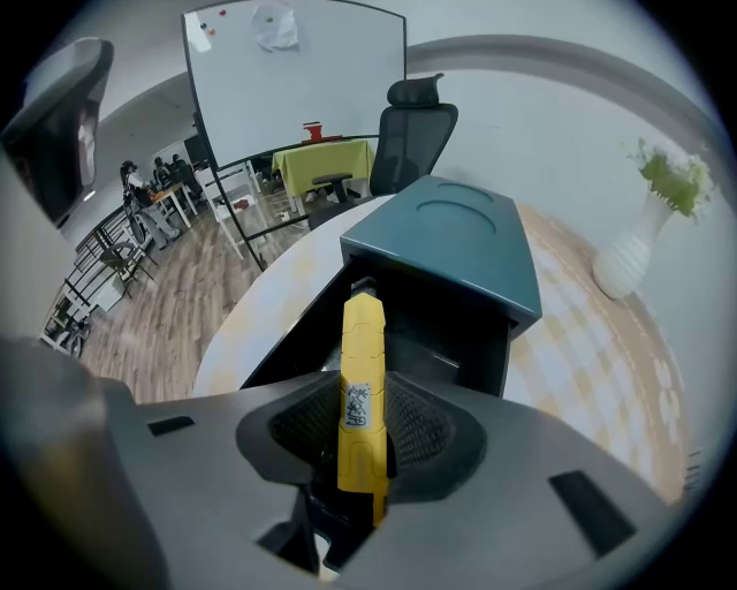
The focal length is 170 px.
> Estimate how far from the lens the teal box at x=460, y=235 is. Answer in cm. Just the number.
13.2
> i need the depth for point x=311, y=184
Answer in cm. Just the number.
142.7
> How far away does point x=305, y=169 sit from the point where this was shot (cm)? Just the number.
130.7
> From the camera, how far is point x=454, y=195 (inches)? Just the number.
7.6
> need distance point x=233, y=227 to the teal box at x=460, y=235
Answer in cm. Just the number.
280.4
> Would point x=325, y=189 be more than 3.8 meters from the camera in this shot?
no
